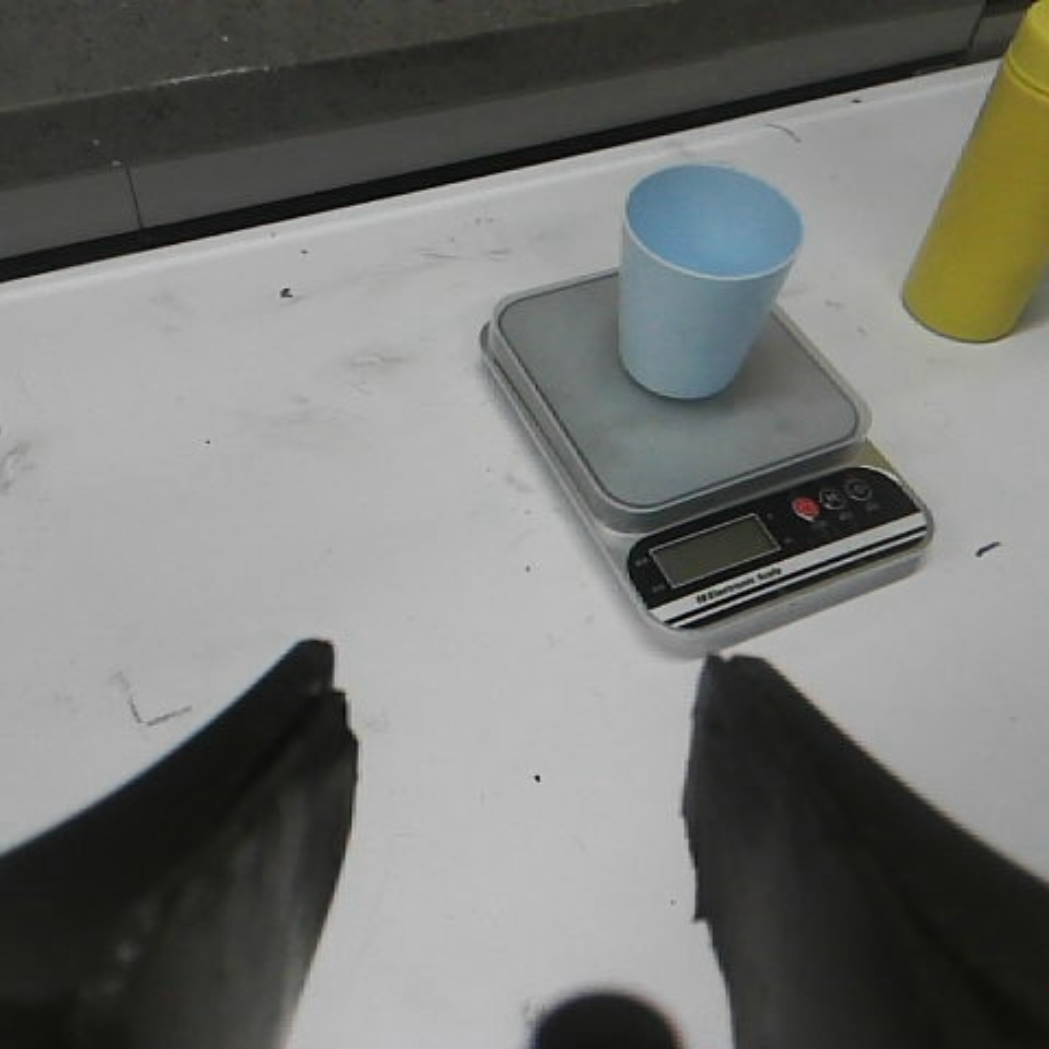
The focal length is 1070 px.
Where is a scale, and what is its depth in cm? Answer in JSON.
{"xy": [744, 508], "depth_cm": 47.2}
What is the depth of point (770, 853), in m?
0.10
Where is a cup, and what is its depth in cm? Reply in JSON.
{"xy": [713, 234], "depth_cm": 47.5}
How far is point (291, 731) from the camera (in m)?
0.10
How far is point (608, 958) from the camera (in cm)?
36.7
